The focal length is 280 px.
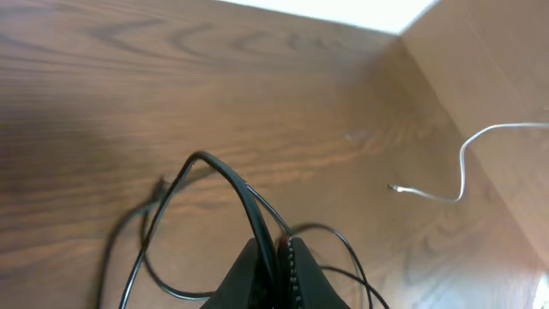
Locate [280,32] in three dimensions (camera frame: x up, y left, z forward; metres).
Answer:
(0.245, -0.008, 0.555)

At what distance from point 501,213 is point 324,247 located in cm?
66.6

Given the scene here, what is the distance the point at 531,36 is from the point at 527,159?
317 millimetres

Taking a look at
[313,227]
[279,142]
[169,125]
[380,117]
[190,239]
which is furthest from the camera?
[380,117]

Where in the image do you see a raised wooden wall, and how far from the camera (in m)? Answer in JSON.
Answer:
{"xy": [488, 77], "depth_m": 0.777}

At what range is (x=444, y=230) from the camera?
1.856 feet

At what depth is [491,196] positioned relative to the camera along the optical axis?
769 millimetres

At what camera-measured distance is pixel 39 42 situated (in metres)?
0.296

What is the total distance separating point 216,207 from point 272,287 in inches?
10.08

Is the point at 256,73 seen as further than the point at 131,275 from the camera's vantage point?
Yes

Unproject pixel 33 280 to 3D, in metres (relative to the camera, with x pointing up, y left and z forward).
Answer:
(-0.098, 0.190, 0.216)

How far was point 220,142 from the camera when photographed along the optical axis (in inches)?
14.40

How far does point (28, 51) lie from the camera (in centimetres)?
28.6

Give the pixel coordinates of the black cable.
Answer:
(225, 172)

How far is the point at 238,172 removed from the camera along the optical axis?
0.360m

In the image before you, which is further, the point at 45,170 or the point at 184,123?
the point at 184,123

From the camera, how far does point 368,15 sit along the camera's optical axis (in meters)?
0.757

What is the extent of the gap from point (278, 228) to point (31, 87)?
305 millimetres

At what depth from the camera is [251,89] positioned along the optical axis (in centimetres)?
43.9
